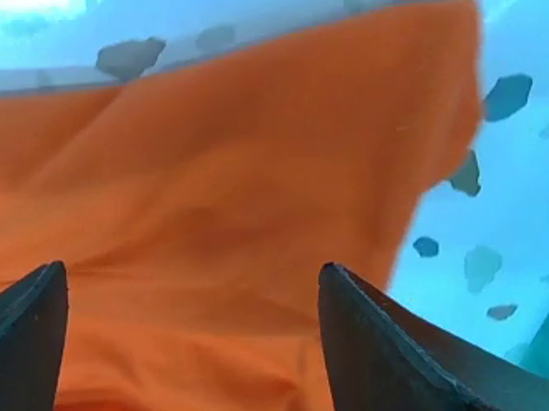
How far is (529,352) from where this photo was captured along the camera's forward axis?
25.4 cm

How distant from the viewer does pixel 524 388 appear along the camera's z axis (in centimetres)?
8.3

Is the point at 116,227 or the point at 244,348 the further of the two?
the point at 244,348

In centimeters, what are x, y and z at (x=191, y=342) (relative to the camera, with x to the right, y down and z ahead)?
(-3.1, 5.1, 24.0)

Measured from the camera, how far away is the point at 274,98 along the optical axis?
186mm

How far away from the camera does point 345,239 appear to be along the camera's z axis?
0.21 metres

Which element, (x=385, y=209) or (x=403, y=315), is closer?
(x=403, y=315)

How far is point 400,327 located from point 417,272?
0.13 m

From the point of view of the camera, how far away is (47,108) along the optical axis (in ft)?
0.62

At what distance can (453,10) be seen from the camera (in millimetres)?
176

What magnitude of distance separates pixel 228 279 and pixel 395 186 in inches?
2.50

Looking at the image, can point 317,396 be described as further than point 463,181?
Yes

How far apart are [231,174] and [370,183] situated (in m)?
0.04

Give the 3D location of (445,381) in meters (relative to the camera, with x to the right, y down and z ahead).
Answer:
(0.021, 0.022, 0.085)

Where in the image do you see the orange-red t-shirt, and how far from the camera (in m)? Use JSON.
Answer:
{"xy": [118, 159], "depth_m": 0.193}

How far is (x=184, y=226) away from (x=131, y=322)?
0.05 m

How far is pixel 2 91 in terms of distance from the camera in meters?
0.19

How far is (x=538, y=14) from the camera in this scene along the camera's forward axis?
179 mm
